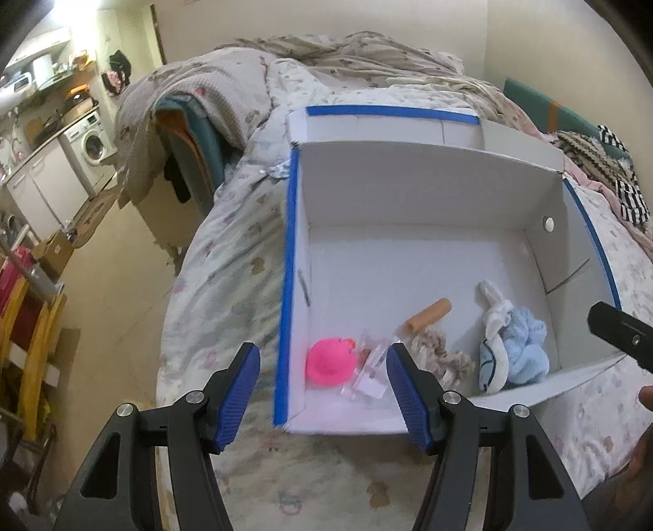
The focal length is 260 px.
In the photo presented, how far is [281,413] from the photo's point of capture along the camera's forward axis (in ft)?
0.382

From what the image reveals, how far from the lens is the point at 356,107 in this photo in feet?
1.287

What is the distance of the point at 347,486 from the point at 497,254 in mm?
322

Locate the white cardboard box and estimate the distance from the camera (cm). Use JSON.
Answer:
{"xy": [409, 192], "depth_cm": 26.6}

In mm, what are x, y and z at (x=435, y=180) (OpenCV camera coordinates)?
(116, -92, 247)

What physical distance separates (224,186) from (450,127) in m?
0.467

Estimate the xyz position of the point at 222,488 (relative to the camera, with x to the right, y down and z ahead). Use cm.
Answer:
(-9.8, 20.6, 15.5)

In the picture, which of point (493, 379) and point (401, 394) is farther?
point (493, 379)

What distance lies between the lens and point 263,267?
1.064ft

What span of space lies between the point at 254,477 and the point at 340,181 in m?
0.304

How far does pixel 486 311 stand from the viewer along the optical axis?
0.250 meters

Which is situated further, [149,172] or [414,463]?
[149,172]

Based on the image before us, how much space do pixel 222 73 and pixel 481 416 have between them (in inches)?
25.88

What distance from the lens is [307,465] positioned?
0.177m

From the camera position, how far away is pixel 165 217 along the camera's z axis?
0.785m

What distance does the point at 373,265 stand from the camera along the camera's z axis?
0.287 m

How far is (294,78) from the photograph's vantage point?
0.742m
